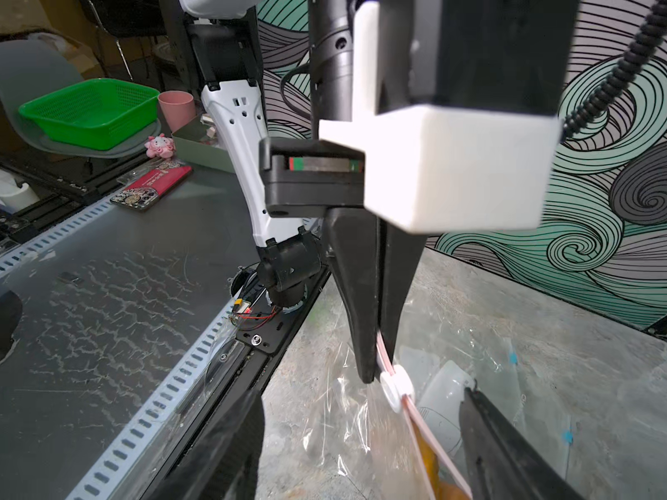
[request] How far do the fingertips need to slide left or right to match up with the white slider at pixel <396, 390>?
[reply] right by 0.013 m
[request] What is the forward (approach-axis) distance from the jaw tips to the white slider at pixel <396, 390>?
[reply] about 0.017 m
